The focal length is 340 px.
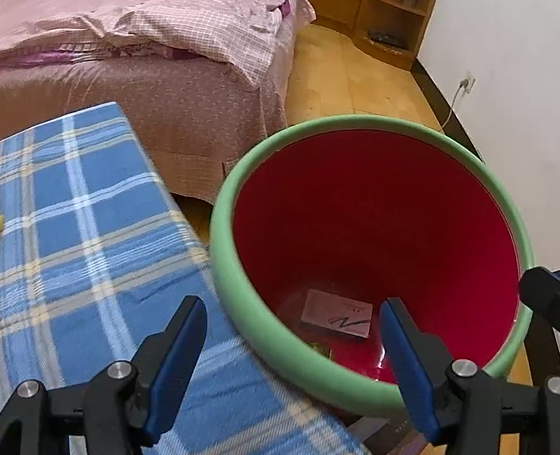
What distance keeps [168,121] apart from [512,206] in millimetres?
665

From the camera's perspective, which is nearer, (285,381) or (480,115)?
(285,381)

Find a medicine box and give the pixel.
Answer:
[337, 314]

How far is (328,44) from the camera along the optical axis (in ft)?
7.270

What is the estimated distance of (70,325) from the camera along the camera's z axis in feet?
0.539

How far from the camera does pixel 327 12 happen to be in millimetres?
2411

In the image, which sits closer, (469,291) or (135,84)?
(469,291)

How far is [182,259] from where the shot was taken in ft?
0.676

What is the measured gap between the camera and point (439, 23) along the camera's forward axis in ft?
5.313

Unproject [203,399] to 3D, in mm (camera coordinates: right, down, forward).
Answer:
(-39, 86, 152)

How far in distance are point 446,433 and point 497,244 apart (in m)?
0.241

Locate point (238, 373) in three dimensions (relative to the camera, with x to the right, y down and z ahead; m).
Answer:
(-0.022, 0.075, 0.163)

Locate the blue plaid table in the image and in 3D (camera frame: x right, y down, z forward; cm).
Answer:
(80, 237), at (-13.8, 0.8, 20.6)

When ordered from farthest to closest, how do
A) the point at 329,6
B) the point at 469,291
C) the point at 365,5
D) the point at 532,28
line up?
the point at 329,6 → the point at 365,5 → the point at 532,28 → the point at 469,291

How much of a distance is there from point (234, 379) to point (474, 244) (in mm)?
242

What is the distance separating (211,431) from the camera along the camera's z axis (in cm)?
14.1

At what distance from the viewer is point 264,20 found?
32.09 inches

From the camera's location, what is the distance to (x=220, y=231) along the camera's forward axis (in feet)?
0.632

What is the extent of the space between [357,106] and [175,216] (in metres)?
1.529
